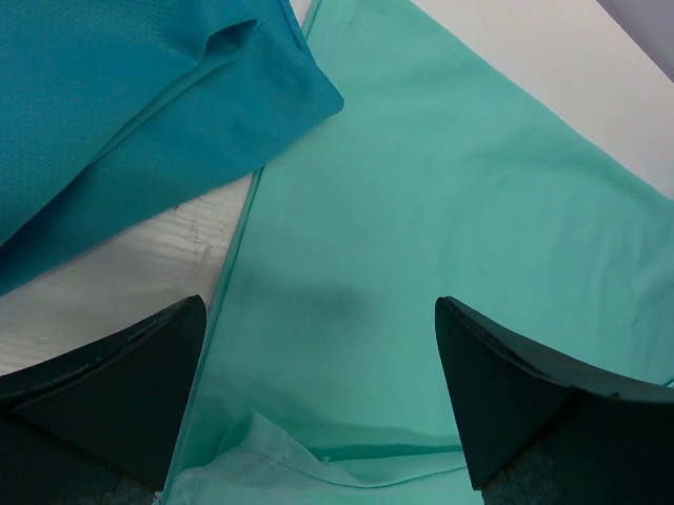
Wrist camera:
[request] Give me the range from the camera to point (377, 449). (Unit: centimeters) Just the number.
[reply] 21.7
[request] Give me the range from the camera to point (424, 247). (Unit: centimeters) Just the number.
[reply] 22.9
[request] Give me the range from the camera to point (311, 276). (Unit: centimeters) Just the number.
[reply] 19.6
